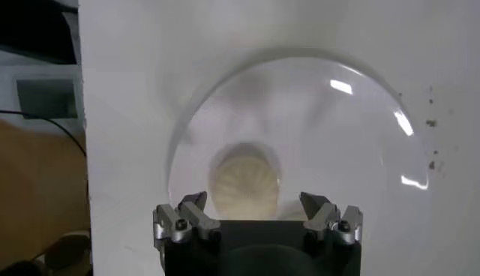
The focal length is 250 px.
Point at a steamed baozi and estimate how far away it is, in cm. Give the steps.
Position in the image: (246, 184)
Endpoints: (211, 187), (278, 187)
Size in pixels = 278 - 211 = 67 px
Real size ≈ 8.1 cm
Depth = focal length × real size / size in pixels = 250 × 8.1 / 67 = 30.2 cm
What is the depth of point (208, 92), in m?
0.305
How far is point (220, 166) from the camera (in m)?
0.296
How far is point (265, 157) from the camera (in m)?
0.307
